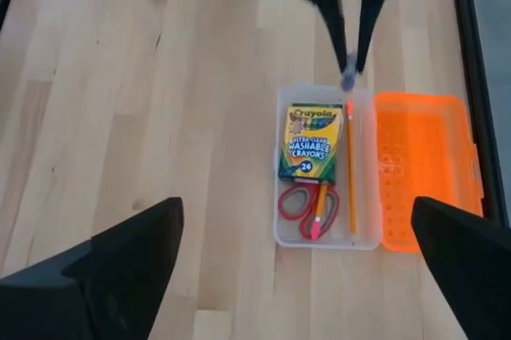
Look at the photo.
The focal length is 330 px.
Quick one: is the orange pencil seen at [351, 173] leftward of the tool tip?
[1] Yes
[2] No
[2]
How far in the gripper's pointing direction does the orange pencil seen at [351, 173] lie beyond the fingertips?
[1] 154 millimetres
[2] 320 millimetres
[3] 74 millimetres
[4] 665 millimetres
[2]
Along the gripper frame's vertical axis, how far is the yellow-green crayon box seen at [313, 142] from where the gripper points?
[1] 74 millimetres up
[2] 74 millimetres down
[2]
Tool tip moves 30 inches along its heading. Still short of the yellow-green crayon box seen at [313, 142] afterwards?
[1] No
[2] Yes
[1]
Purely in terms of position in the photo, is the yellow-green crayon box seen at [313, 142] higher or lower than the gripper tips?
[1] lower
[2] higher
[2]
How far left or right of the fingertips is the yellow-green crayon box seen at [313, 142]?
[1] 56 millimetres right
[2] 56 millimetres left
[1]
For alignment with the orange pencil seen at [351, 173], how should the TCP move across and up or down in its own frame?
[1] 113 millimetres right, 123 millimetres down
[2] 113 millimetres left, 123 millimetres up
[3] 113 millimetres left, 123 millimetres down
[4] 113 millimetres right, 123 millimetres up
[1]
